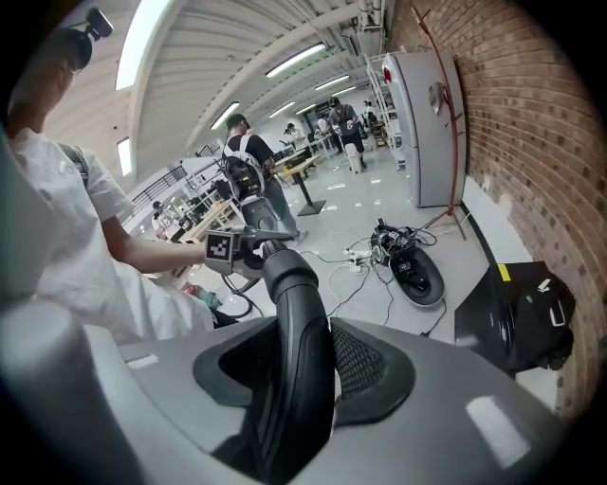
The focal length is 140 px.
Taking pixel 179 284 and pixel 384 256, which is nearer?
pixel 384 256

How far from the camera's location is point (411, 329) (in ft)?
2.220

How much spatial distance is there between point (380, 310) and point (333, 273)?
505 millimetres

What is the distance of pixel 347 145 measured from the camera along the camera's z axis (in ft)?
7.472

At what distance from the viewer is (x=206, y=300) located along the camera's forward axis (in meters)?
1.448

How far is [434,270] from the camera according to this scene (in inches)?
29.60

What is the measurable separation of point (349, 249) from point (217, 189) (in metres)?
3.872

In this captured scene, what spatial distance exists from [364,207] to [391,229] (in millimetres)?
688

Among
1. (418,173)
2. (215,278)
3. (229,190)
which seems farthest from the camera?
(229,190)

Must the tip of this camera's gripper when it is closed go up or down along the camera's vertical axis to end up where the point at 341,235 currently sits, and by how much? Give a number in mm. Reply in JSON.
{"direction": "up", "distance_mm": 185}

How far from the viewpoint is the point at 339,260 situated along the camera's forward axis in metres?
1.317

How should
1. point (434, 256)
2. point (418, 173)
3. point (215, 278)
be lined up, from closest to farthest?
1. point (434, 256)
2. point (418, 173)
3. point (215, 278)

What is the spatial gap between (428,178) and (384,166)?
168.5 centimetres

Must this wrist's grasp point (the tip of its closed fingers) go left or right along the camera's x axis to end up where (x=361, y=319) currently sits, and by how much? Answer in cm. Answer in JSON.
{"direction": "right", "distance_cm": 39.2}

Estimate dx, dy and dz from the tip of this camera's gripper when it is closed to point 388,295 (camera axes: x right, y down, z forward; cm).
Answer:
(59.4, 28.0, 78.7)

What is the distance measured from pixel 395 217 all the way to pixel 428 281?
0.817 metres

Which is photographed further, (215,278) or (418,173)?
(215,278)

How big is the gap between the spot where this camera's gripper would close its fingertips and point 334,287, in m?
1.102

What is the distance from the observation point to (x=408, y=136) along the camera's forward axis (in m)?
0.943

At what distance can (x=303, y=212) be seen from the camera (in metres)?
2.235

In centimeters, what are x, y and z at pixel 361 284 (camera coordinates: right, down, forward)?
(44.5, 28.8, 104.7)

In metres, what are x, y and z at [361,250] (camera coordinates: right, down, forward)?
(0.532, 0.029, 1.273)

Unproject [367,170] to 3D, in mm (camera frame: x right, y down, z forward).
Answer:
(1246, -1507, 2501)

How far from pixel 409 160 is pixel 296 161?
136.6cm

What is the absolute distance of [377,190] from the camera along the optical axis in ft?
6.118

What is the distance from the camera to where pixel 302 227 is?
6.564ft

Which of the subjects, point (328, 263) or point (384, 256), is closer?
point (384, 256)
